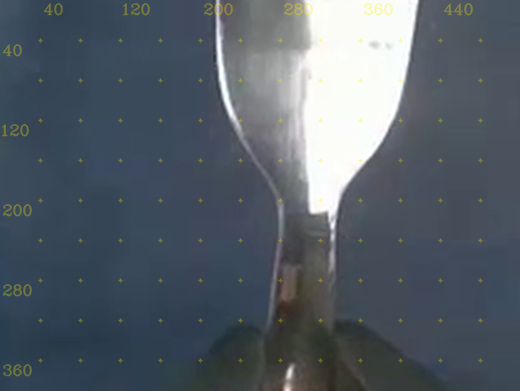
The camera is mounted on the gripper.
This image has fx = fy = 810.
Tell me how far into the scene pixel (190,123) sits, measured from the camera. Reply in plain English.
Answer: The depth is 135 mm.
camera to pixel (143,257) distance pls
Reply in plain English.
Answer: Looks like 140 mm.
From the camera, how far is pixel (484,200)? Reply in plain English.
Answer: About 138 mm.
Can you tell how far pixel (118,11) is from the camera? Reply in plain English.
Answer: 133 mm.
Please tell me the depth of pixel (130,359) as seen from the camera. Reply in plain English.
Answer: The depth is 143 mm.
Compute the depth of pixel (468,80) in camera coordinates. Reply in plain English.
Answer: 135 mm, roughly.
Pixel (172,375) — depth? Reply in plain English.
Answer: Pixel (172,375) sits about 143 mm away.
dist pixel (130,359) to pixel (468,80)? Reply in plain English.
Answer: Straight line: 75 mm.
